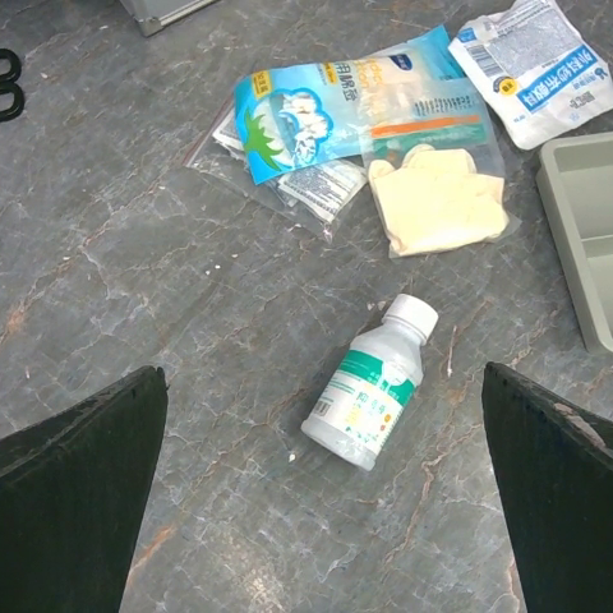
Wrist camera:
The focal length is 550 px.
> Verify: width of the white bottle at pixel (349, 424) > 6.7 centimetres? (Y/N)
N
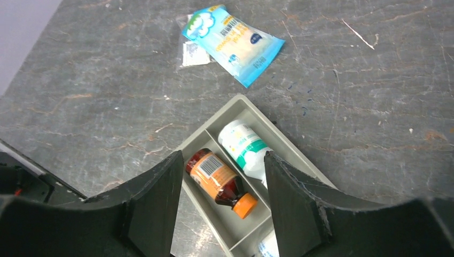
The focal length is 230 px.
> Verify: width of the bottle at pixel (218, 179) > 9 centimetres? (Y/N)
N
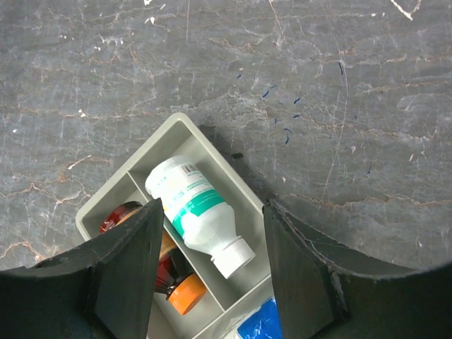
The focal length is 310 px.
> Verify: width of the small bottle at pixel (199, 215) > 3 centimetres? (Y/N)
Y
